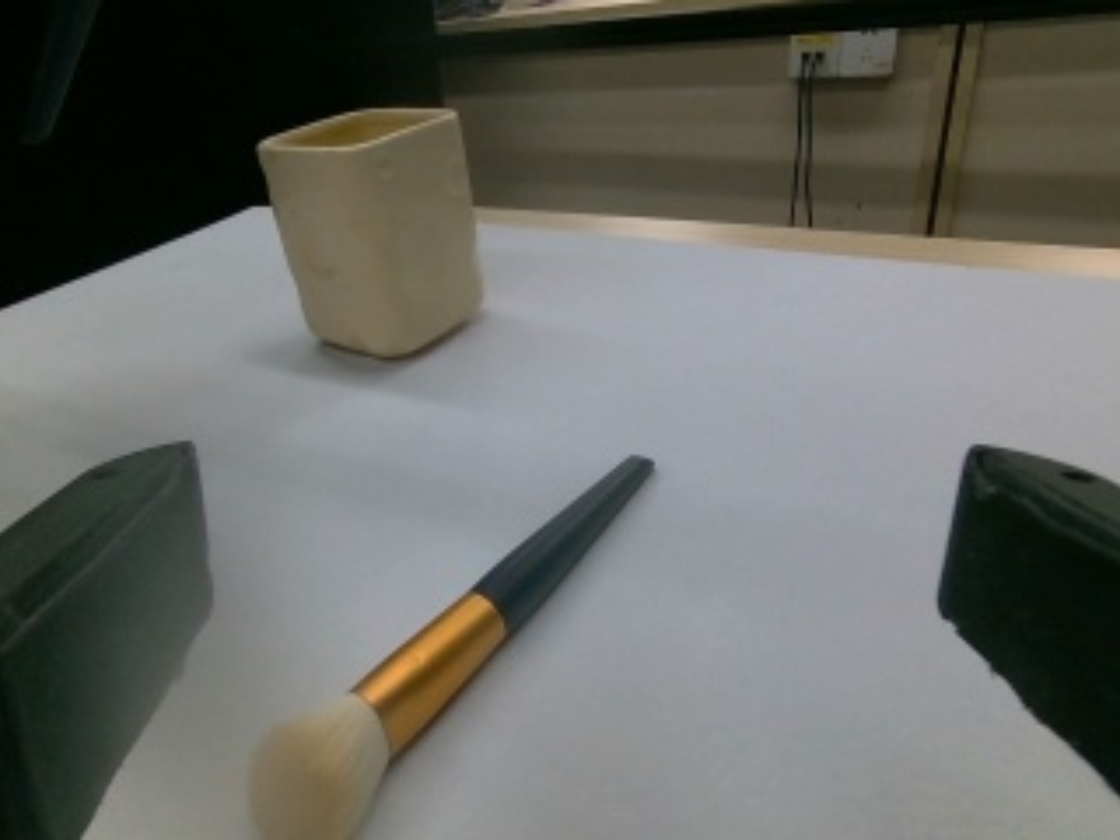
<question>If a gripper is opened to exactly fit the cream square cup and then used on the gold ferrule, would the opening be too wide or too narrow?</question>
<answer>Too wide</answer>
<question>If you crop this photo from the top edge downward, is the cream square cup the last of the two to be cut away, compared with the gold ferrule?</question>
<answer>No</answer>
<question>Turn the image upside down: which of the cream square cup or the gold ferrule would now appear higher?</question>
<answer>The gold ferrule</answer>
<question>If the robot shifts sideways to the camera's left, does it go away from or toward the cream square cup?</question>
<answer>Toward</answer>
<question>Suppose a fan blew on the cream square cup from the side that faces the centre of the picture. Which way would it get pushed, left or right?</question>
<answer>Left</answer>
